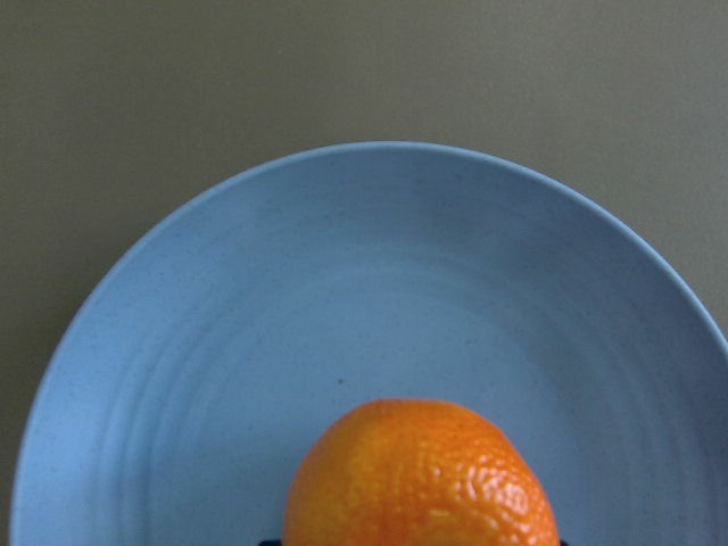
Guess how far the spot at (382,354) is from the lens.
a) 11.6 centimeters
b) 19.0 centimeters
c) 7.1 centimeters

b

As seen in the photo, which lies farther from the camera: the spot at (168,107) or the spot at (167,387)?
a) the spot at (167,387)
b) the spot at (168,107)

b

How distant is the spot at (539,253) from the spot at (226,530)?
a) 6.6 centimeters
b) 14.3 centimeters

b

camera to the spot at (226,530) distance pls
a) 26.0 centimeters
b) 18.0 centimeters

b

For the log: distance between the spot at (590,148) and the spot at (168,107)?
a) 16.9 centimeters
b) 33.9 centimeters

a

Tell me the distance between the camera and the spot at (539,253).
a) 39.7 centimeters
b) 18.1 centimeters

b

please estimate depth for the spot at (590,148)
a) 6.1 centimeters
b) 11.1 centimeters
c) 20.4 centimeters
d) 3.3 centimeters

c

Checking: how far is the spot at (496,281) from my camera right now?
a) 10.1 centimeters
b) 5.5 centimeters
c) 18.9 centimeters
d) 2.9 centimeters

c

